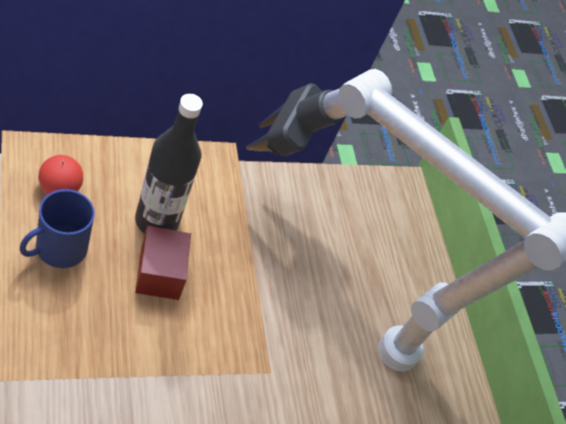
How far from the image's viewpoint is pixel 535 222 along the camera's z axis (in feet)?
3.717

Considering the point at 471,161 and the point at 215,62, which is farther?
the point at 215,62

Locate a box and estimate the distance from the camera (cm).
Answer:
(163, 263), 138.6 cm

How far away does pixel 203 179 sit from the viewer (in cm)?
158.3

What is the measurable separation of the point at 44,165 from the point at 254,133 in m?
0.792

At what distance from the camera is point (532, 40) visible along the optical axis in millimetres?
3103

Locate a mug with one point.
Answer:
[63, 218]

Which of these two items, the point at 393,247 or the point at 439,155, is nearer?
the point at 439,155

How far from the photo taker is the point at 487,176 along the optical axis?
3.861 ft

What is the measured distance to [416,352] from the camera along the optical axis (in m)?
1.457

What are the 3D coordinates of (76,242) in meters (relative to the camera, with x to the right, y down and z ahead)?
(-0.313, 0.046, 1.357)

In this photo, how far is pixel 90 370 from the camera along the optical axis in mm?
1325

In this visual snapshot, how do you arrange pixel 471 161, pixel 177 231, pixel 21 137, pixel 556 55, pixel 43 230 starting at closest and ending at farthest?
1. pixel 471 161
2. pixel 43 230
3. pixel 177 231
4. pixel 21 137
5. pixel 556 55

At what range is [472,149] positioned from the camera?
2713 millimetres

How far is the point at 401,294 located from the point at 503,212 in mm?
434

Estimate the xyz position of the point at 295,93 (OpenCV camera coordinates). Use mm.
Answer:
(20, -189, 1427)

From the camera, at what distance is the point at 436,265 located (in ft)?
5.306

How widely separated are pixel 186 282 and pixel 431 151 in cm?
47.3

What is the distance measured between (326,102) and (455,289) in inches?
13.12
